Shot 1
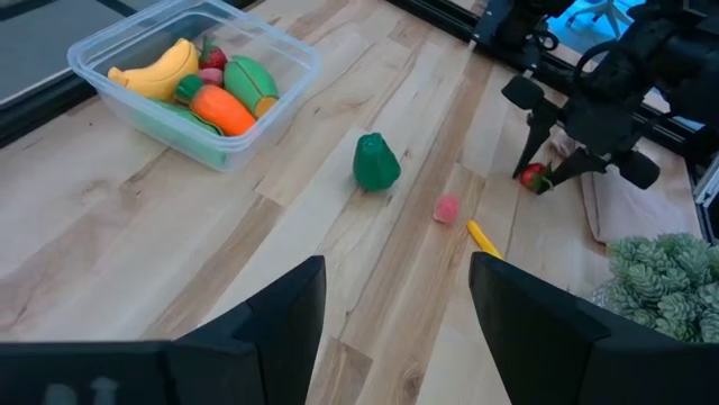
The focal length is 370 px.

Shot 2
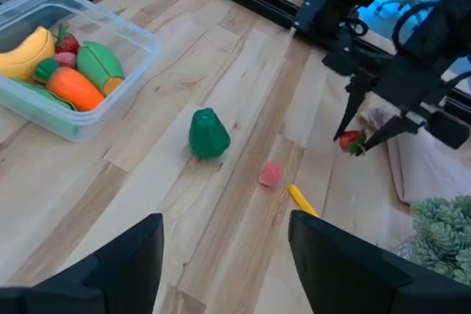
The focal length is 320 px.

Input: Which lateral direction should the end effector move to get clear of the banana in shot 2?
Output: right
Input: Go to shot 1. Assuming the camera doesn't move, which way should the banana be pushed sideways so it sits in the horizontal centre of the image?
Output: right
